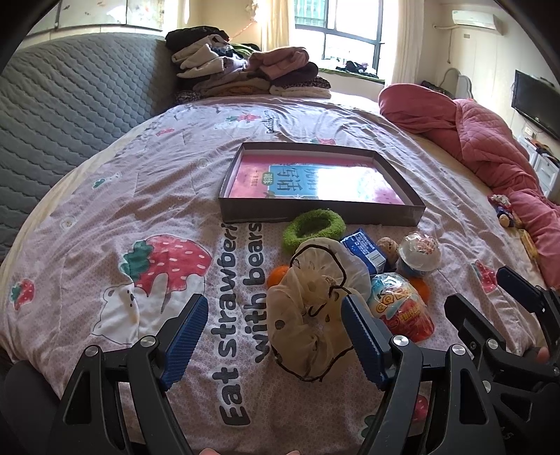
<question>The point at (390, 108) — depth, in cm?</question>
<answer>Looks like 75.5 centimetres.</answer>
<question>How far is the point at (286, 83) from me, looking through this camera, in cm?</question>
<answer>Around 104.6 centimetres.</answer>
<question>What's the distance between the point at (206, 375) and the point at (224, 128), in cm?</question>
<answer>Approximately 61.2 centimetres.</answer>
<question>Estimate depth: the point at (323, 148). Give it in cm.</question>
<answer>43.2 centimetres, roughly.</answer>
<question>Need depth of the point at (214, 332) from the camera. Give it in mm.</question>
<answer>174 millimetres, roughly.</answer>
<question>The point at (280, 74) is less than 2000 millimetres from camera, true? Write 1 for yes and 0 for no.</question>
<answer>1</answer>
